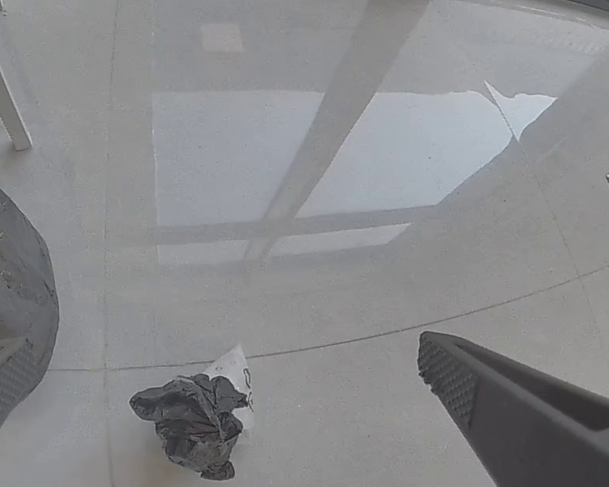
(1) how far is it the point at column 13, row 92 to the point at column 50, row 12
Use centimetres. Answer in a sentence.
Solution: distance from the point at column 13, row 92 to the point at column 50, row 12 is roughly 21.6 centimeters
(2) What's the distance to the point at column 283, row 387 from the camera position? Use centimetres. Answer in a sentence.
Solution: The camera sees the point at column 283, row 387 at a depth of 50.9 centimeters.
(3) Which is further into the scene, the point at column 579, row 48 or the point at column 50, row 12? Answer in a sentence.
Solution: Comparing how far the point at column 579, row 48 and the point at column 50, row 12 are from the camera, the farther is the point at column 579, row 48.
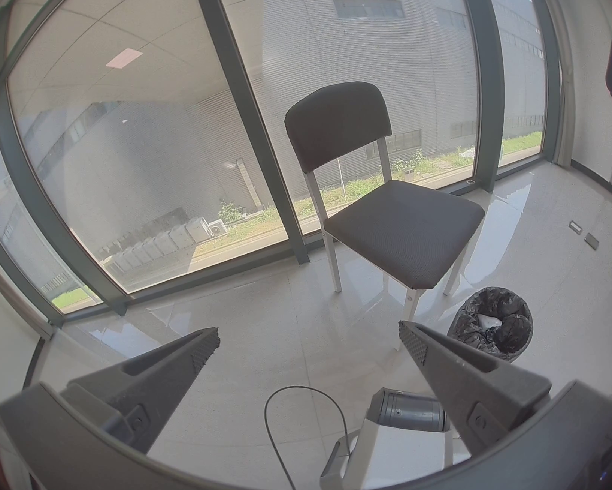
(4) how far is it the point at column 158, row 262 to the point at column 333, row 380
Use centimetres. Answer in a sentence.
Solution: distance from the point at column 158, row 262 to the point at column 333, row 380 is roughly 120.5 centimeters
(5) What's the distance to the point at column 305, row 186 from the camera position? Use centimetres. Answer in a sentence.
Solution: The camera sees the point at column 305, row 186 at a depth of 100.1 centimeters.
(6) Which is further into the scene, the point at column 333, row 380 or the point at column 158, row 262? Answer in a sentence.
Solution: Comparing how far the point at column 333, row 380 and the point at column 158, row 262 are from the camera, the farther is the point at column 158, row 262.
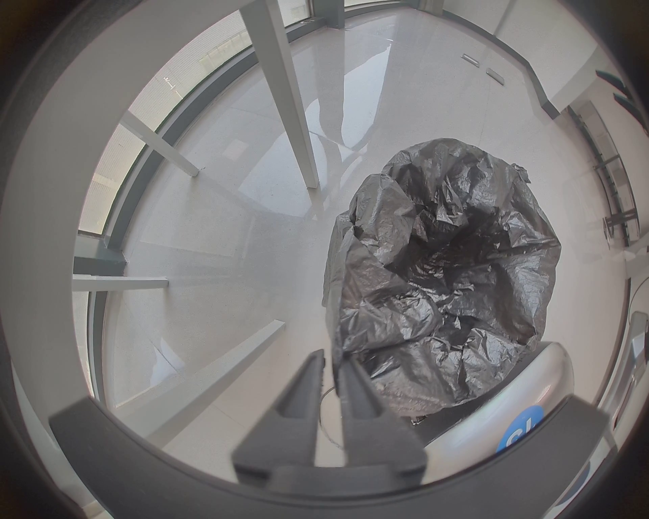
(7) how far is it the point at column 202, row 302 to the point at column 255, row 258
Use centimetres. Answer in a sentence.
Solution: distance from the point at column 202, row 302 to the point at column 255, row 258 is roughly 19.0 centimeters
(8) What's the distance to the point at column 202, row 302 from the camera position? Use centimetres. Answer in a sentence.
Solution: The camera sees the point at column 202, row 302 at a depth of 38.4 centimeters.
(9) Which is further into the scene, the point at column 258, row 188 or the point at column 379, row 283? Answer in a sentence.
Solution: Comparing how far the point at column 258, row 188 and the point at column 379, row 283 are from the camera, the farther is the point at column 258, row 188.
